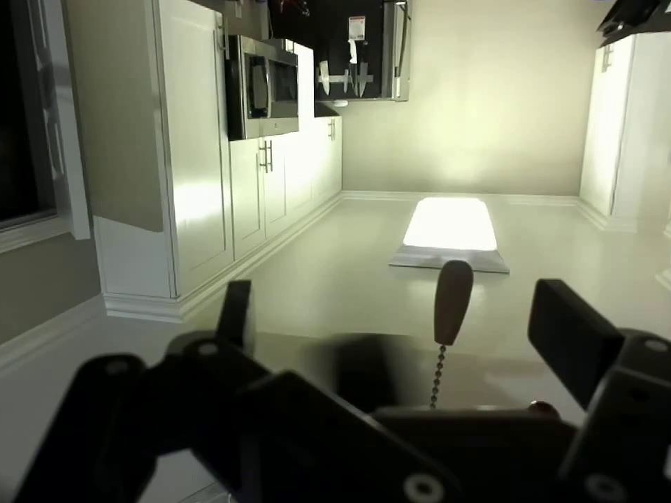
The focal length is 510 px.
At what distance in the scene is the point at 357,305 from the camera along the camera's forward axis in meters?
2.067

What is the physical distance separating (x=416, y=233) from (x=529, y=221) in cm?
116.9

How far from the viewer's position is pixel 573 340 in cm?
14.1

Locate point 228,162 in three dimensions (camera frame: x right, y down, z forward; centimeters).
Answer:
(-44.4, -36.8, 209.2)

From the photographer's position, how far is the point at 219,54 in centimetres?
199.7

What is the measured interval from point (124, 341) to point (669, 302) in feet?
7.184

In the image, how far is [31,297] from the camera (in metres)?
1.462

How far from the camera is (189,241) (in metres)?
1.779

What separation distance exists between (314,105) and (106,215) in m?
2.110

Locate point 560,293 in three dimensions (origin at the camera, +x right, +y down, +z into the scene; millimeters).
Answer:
(64, 12, 150)

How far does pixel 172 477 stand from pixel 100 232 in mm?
1014

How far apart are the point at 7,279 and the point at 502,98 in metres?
3.787

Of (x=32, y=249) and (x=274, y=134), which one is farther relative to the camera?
(x=274, y=134)

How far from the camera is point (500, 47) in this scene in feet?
13.372

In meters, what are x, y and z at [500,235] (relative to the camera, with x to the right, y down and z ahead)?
(1.001, -0.096, 3.198)

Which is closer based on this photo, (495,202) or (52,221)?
(52,221)

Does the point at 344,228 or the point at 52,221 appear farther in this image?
the point at 344,228

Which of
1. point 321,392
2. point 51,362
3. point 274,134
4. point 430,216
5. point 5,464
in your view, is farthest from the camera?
point 430,216

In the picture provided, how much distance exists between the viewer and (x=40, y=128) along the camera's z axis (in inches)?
63.88

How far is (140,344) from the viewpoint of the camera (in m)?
1.564

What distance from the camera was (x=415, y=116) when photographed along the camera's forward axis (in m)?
4.237

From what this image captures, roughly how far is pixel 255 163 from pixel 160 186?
795 mm

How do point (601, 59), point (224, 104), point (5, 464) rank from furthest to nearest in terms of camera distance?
1. point (601, 59)
2. point (224, 104)
3. point (5, 464)
